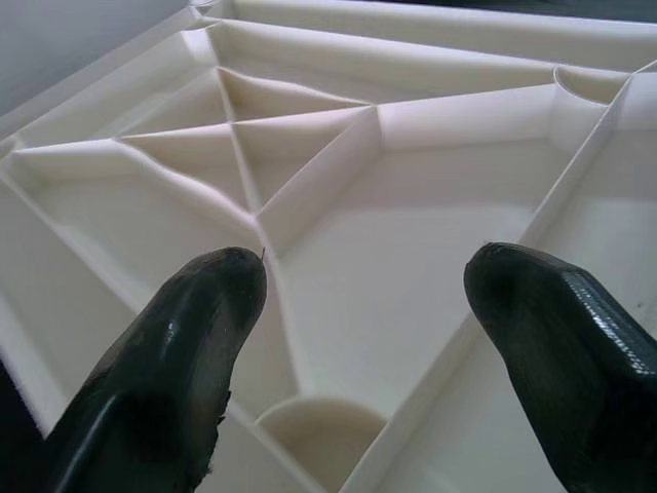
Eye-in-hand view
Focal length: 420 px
Pixel (473, 300) and pixel (553, 449) differ in depth, and the closer of them is pixel (553, 449).
Taking depth into account, pixel (603, 397) and pixel (473, 300) are 40 mm apart.
Relative to the camera, pixel (552, 403) sits at a depth of 68 mm.
By my estimate, pixel (603, 397) is 58 mm from the camera.
